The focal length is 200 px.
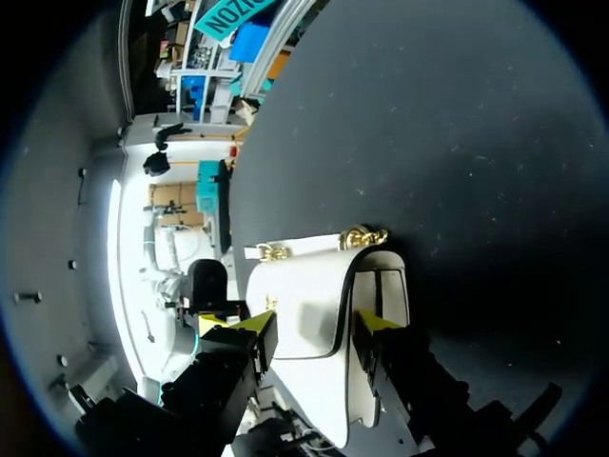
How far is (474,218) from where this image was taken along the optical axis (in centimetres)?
7.7

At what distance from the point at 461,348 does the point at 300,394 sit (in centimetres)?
11.6

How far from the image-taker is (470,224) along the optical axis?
7.9cm

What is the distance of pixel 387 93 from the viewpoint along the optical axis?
112mm

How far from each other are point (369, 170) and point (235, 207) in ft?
1.860

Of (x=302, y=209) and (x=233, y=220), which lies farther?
(x=233, y=220)

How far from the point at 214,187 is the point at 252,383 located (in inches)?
56.93

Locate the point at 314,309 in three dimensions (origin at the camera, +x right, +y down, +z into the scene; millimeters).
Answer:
(0, 40, 105)

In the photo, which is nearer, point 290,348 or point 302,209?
point 290,348

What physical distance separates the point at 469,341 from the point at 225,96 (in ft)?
11.083

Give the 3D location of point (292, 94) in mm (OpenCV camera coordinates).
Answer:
(-33, -209, 243)

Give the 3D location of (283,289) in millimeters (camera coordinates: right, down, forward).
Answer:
(-23, 39, 141)

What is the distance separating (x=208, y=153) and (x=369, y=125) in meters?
3.656

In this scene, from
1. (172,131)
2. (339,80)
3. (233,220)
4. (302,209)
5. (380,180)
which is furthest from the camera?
(172,131)

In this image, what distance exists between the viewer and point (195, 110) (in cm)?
235.8

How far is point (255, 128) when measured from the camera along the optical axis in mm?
417

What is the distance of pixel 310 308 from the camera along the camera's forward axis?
10.8 centimetres

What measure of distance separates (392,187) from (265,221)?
0.261 m

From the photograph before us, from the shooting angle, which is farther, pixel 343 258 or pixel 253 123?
pixel 253 123

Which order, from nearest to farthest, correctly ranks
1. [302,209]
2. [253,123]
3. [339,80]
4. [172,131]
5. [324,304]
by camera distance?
[324,304] → [339,80] → [302,209] → [253,123] → [172,131]

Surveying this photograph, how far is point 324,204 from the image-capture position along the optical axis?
7.50 inches

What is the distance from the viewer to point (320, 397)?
0.098 meters

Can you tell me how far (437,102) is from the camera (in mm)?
83
